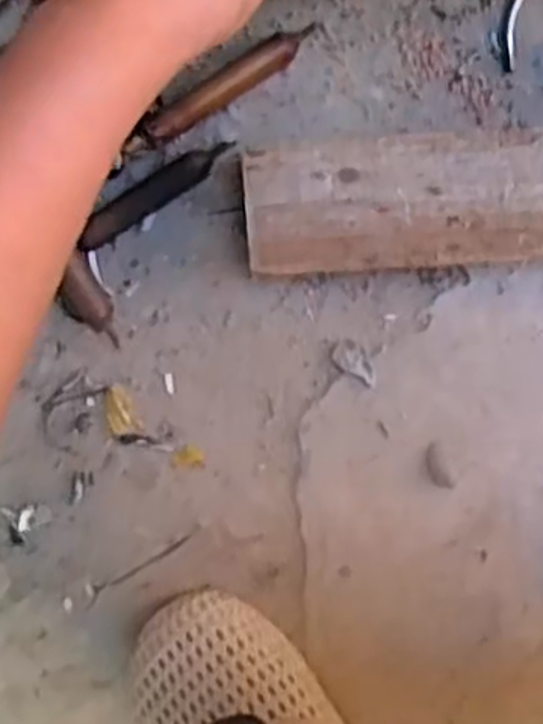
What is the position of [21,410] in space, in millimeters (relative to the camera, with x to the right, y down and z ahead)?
(-151, 29, 613)

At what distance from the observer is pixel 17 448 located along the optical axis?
618 millimetres

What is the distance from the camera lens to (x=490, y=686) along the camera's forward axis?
23.72 inches

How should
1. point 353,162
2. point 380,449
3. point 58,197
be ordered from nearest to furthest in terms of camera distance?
point 58,197, point 353,162, point 380,449

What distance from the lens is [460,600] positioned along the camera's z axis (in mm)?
593

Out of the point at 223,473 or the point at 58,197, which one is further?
the point at 223,473

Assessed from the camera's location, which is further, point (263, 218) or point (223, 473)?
point (223, 473)

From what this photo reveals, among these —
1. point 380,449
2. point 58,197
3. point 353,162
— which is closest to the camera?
point 58,197

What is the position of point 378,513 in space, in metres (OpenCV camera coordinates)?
(0.064, 0.090, 0.593)

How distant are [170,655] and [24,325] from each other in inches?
12.66

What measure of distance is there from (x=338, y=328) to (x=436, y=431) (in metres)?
0.084

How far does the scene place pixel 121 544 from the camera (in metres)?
0.611

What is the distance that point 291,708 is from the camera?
0.562 meters

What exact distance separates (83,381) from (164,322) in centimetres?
6.1

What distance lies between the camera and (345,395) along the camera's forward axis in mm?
589

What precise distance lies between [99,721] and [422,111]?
0.421m

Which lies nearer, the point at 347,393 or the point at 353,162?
the point at 353,162

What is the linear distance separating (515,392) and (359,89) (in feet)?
0.651

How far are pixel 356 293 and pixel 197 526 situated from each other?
17.1cm

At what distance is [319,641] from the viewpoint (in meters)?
0.605

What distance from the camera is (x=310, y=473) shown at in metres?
0.599

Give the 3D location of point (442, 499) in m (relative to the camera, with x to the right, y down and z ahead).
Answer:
(0.101, 0.081, 0.583)

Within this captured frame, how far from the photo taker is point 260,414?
59.9cm
